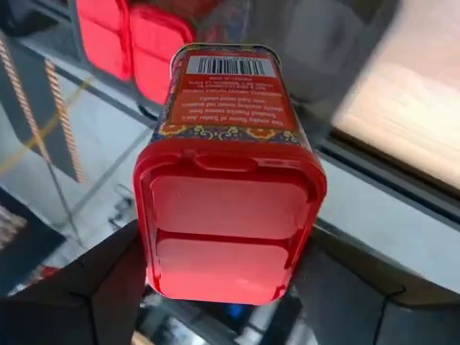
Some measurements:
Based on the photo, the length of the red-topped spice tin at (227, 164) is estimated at 4 in.
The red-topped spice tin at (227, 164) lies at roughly 3 in from the camera.
